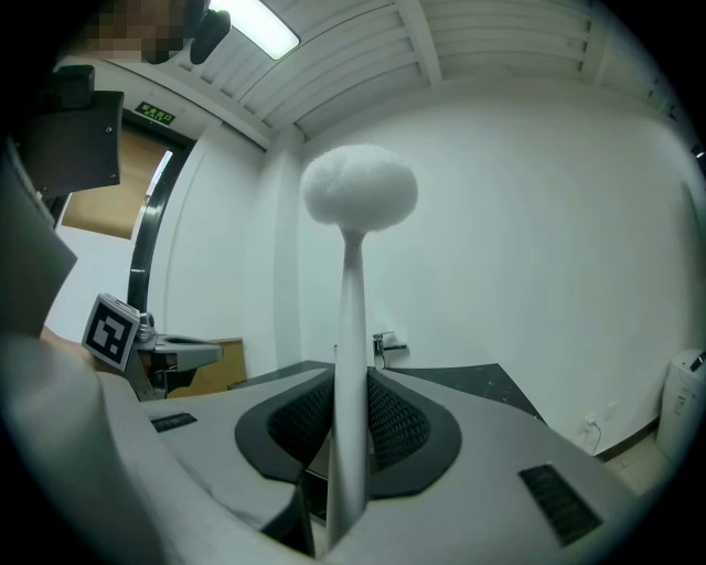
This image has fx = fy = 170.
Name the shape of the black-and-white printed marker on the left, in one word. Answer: Square
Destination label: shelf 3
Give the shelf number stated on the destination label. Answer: Shelf 3
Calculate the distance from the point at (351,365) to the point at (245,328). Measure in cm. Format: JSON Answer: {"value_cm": 132.3}
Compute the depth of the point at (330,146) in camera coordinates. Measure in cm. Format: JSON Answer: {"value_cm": 128.8}
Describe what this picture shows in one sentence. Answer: A fisheye view of a white-walled room shows a fluffy white head on a long pale handle rising between the dark pads of a gray gripper, with a black-and-white square marker off to the left.
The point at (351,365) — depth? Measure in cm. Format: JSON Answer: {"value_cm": 10.1}
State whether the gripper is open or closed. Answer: Closed around a pale handle
